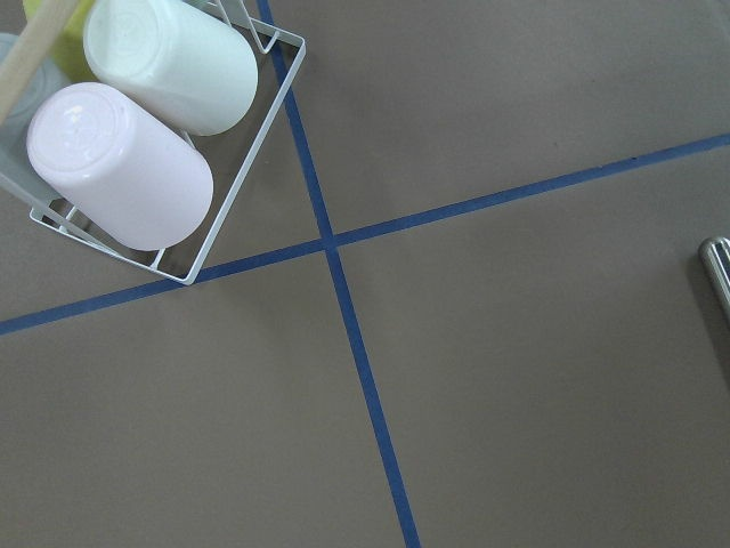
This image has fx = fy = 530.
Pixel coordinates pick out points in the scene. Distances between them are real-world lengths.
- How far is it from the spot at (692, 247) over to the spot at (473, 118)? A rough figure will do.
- 21 centimeters
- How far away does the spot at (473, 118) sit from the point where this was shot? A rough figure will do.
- 45 centimeters
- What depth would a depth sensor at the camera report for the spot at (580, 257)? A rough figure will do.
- 42 centimeters
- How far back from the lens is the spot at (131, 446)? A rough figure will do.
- 38 centimeters
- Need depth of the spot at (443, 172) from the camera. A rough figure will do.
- 44 centimeters
